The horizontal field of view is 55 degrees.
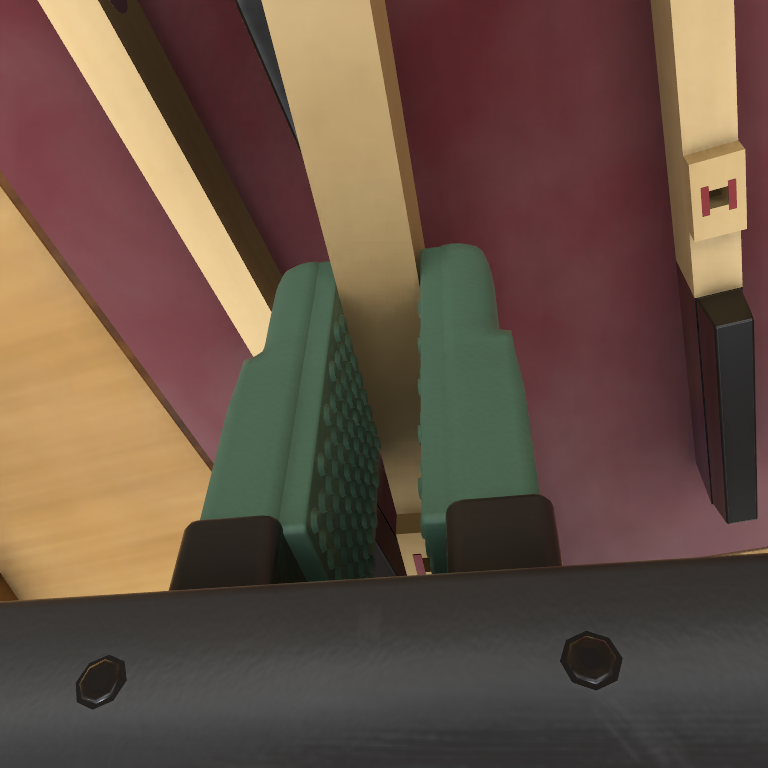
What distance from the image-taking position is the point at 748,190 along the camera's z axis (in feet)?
0.670

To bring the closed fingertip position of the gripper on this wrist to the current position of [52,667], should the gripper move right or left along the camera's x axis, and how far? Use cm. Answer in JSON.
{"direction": "left", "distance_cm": 3.4}

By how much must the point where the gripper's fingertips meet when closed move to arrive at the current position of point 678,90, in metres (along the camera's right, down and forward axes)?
(0.065, -0.059, 0.036)

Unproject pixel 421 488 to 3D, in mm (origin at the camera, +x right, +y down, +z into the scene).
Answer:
(4, 12, 84)

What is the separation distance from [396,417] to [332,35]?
65 millimetres

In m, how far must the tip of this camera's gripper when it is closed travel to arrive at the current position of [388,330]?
0.013

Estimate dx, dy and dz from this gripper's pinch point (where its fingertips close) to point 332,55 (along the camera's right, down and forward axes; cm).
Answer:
(-0.9, -3.2, -4.1)

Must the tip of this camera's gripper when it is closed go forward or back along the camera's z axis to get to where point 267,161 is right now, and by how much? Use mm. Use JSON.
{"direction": "forward", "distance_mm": 73}

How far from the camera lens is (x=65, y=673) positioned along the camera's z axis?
6.7cm

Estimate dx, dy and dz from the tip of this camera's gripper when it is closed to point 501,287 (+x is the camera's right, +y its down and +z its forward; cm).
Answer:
(3.4, -2.2, 9.8)

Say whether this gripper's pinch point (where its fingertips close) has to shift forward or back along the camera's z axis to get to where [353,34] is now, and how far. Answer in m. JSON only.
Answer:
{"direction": "back", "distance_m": 0.043}

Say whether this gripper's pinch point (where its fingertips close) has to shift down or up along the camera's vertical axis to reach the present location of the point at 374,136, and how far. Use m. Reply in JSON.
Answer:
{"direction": "up", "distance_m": 0.025}

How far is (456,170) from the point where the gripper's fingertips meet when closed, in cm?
9.1

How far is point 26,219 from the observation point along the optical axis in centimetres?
22.0

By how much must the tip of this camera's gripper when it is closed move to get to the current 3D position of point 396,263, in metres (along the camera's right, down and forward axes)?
(-0.001, -0.010, -0.022)

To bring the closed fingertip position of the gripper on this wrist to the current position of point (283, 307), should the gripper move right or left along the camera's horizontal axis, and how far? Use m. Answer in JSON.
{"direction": "left", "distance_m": 0.018}

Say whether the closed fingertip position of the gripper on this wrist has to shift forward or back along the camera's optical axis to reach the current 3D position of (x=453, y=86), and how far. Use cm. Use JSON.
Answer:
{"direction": "forward", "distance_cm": 5.7}

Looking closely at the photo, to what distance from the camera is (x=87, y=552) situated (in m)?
0.346
